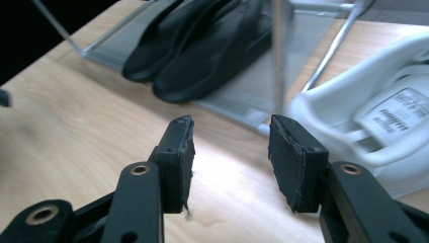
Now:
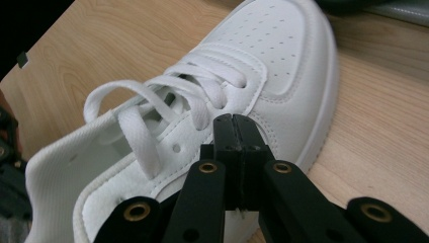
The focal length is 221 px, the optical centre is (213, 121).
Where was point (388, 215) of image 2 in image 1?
on the gripper
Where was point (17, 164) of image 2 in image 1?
out of view
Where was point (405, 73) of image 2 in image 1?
[203, 138]
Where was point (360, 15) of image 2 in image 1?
[190, 105]
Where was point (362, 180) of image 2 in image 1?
hidden
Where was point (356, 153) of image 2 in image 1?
hidden
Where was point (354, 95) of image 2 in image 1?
hidden
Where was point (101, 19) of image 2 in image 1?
[29, 99]
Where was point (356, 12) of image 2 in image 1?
[189, 103]
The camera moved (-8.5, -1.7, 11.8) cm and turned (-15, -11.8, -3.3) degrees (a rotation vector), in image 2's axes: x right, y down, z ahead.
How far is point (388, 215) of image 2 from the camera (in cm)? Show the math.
In image 1: it moves with the camera, so can't triangulate
Estimated depth: about 5.3 cm
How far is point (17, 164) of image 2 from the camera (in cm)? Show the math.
In image 1: out of view, so can't triangulate
Estimated depth: about 13.1 cm
